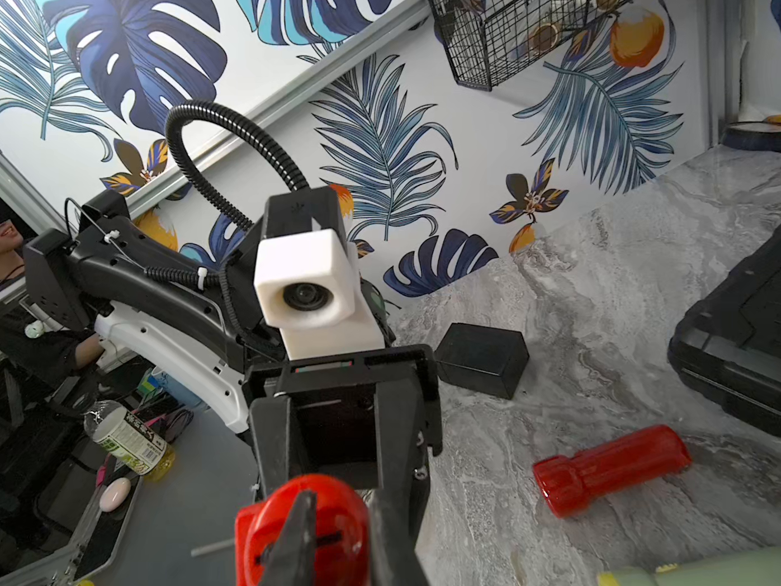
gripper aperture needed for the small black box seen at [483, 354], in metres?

0.109 m

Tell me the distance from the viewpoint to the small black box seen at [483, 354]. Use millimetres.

475 mm

